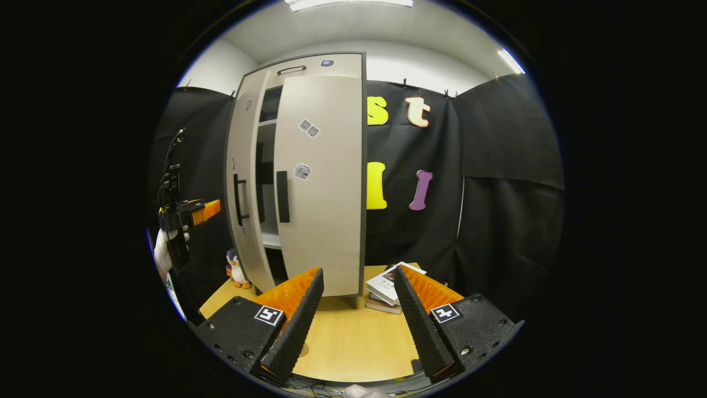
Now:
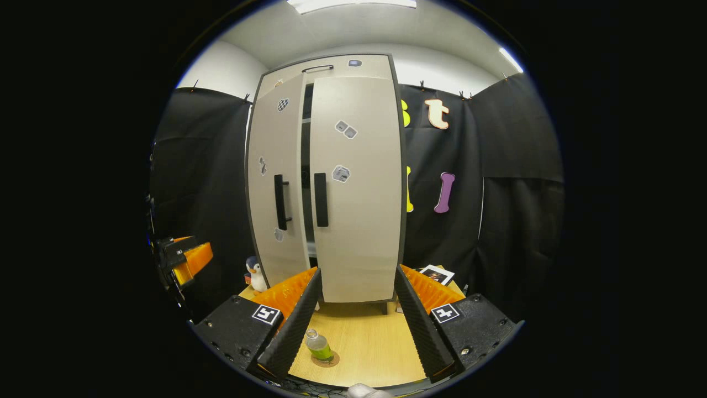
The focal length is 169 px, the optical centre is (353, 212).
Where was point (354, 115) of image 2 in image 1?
[318, 114]
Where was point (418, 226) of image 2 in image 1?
[393, 223]
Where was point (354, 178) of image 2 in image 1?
[315, 176]
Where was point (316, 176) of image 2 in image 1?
[278, 173]
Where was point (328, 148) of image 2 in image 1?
[291, 147]
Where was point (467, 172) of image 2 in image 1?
[446, 170]
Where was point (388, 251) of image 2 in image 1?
[351, 247]
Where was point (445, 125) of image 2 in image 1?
[425, 123]
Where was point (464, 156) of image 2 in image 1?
[444, 154]
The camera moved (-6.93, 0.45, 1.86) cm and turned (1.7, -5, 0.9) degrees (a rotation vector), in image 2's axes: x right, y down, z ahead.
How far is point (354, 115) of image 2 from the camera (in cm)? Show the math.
Match in image 1: (318, 114)
Lens distortion: too large to triangulate
Depth ≈ 38.7 cm
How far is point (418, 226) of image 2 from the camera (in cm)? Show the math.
Match in image 1: (393, 223)
Lens distortion: small
Without the rotation = (393, 223) rotated by (-1.7, 5, -0.9) degrees = (409, 228)
Disparity in x = 409 - 418 = -9 px, too small to triangulate
Depth ≈ 100.9 cm
